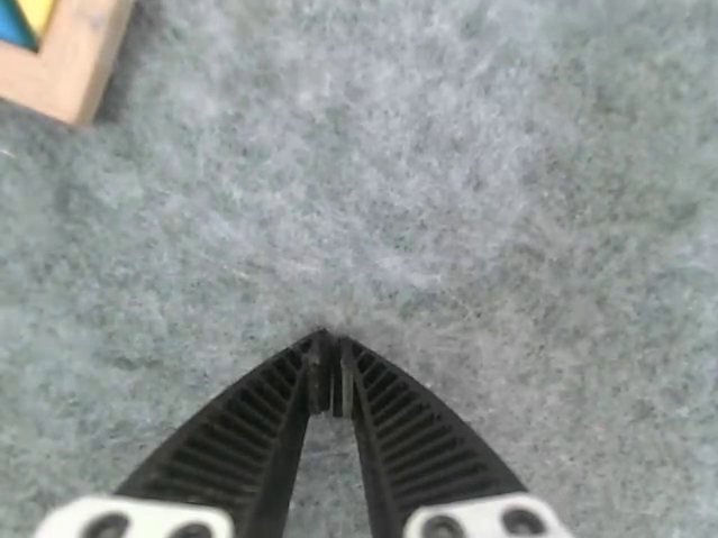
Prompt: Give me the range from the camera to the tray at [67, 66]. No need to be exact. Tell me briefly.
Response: 9 cm or so.

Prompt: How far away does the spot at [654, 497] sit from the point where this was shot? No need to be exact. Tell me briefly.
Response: 14 cm.

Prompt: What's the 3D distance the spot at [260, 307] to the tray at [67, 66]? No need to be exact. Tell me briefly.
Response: I get 6 cm.

